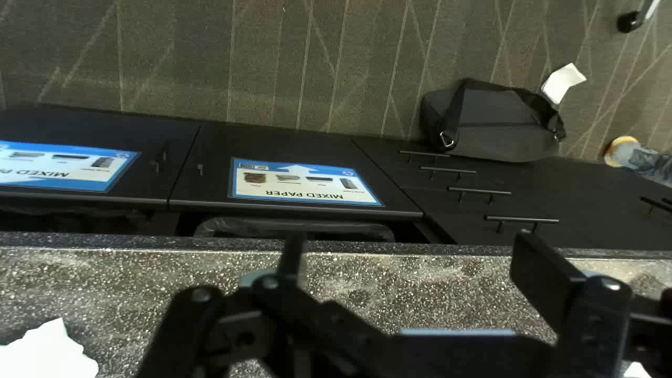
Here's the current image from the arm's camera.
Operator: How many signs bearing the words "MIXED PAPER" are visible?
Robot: Two signs
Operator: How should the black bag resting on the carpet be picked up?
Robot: It should be lifted by its strap, with support from beneath if it proves heavy.
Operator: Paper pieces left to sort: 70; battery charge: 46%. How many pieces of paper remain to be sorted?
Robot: 70 pieces
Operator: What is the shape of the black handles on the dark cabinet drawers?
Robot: The handles are straight, slender bars.
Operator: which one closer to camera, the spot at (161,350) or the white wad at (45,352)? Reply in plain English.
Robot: The spot at (161,350), it seems.
